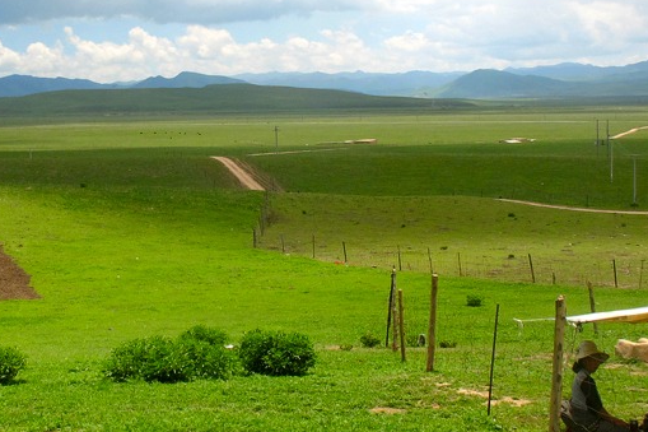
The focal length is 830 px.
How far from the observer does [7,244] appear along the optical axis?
4914cm

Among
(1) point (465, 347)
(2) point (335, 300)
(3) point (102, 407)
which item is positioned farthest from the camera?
(2) point (335, 300)

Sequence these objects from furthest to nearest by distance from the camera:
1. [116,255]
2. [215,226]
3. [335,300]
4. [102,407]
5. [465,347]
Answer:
[215,226], [116,255], [335,300], [465,347], [102,407]

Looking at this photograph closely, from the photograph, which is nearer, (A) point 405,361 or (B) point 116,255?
(A) point 405,361

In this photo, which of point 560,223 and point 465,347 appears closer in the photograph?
point 465,347

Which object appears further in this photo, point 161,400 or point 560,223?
point 560,223

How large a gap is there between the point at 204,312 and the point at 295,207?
4065cm

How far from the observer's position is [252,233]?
6006 centimetres

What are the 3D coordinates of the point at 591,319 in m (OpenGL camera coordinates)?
(4.11, -1.58, -13.72)

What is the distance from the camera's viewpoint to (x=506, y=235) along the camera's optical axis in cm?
6103

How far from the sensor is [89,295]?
37724 mm

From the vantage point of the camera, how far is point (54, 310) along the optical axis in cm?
3400

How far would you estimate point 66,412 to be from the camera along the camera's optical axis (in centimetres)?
1558

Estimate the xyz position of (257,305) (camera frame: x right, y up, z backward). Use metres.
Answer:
(-2.78, -3.68, -34.84)

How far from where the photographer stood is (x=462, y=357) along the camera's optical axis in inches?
904

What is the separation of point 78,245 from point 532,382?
37430mm

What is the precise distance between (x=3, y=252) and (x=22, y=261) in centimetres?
252

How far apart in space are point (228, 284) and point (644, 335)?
64.7ft

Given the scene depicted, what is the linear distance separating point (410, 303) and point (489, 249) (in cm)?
2130

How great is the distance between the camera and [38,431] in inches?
560

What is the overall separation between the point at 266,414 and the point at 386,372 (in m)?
5.32

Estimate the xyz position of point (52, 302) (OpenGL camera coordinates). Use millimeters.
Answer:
(-11876, -3830, -35841)

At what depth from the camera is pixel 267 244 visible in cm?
5773
